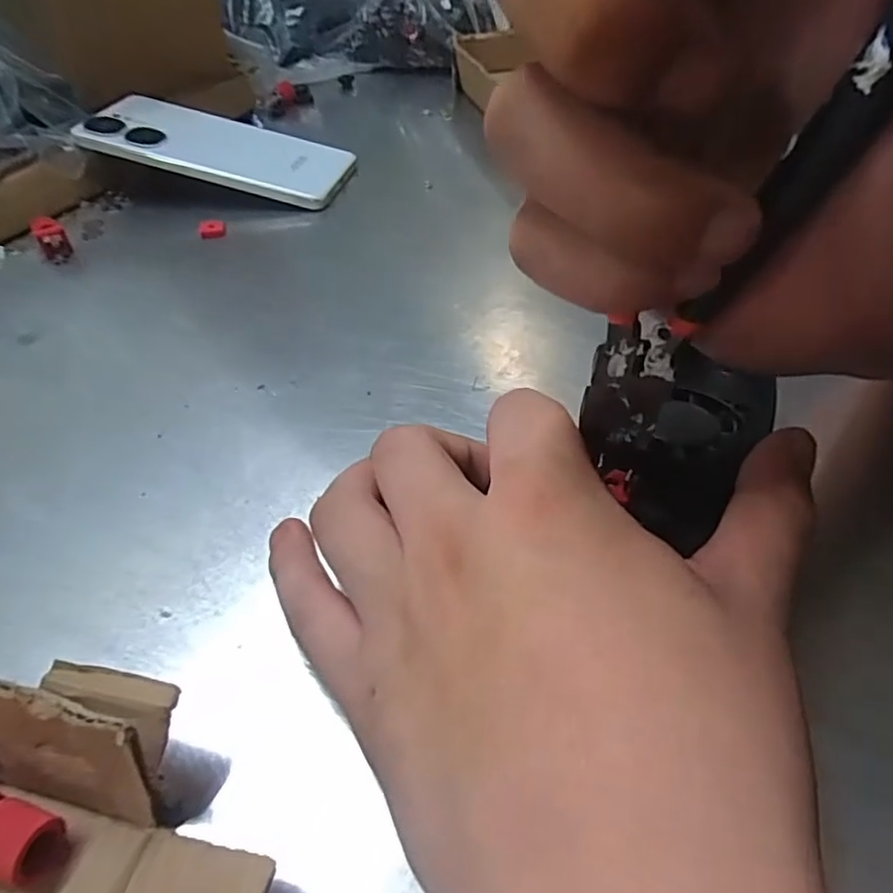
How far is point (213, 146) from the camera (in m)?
0.40
